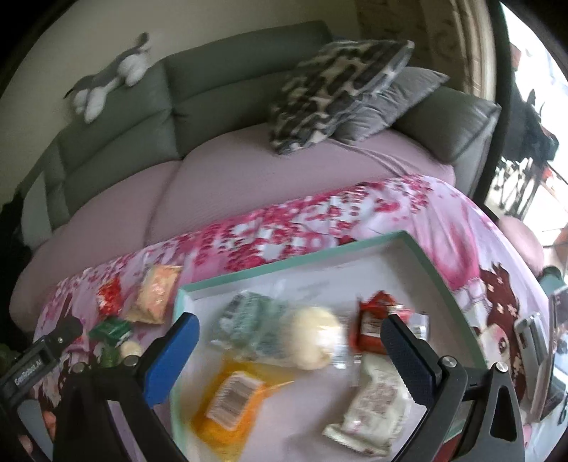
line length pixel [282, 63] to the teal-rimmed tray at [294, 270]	900 mm
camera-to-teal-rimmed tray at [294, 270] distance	258 mm
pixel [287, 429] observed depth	150 mm
